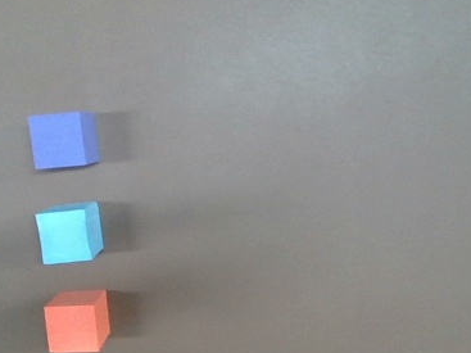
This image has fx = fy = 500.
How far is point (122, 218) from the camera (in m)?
0.635
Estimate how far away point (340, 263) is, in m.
0.635
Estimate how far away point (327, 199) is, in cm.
61.8
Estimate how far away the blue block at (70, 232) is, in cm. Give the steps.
Physical span ≈ 7.2 cm
Edges: (40, 237), (100, 229)
Span in the image = √((100 - 40)² + (237 - 229)²) = 61 px
Distance from the camera = focal length × physical span / span in the image = 500 × 7.2 / 61 = 59.0 cm
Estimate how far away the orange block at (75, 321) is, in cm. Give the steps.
Physical span ≈ 7.5 cm
Edges: (47, 323), (108, 320)
Span in the image = √((108 - 47)² + (323 - 320)²) = 61 px
Distance from the camera = focal length × physical span / span in the image = 500 × 7.5 / 61 = 61.5 cm
